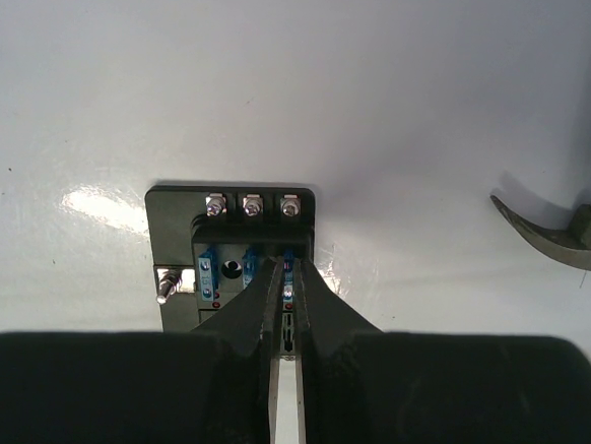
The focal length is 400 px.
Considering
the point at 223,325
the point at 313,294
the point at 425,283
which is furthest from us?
the point at 425,283

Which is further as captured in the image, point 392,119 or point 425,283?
point 425,283

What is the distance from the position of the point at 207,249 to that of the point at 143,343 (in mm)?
122

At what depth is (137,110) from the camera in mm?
152

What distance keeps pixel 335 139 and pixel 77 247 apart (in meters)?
0.12

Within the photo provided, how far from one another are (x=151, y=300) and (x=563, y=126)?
0.615 feet

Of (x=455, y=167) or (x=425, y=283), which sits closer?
(x=455, y=167)

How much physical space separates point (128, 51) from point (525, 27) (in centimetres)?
14.1

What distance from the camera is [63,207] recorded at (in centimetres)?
17.0

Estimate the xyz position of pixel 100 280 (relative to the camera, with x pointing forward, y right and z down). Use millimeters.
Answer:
(184, -91, 27)

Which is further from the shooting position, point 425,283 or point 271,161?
point 425,283

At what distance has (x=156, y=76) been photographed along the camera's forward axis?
0.15m

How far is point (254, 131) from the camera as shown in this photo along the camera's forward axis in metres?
0.15

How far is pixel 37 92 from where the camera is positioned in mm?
151

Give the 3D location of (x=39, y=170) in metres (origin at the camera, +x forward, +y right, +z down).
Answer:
(0.164, -0.106, -0.021)

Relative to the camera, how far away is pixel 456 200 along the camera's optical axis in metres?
0.16

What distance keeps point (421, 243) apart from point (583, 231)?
6.0 cm

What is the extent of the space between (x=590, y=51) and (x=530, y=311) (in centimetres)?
11.0

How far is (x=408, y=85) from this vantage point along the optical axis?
0.475ft

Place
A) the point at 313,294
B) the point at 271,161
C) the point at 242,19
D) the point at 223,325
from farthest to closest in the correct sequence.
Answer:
1. the point at 271,161
2. the point at 242,19
3. the point at 313,294
4. the point at 223,325

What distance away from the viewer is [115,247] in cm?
17.7

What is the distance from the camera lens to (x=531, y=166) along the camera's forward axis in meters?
0.15

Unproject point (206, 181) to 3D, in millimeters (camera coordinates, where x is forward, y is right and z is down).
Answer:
(163, -36, -17)
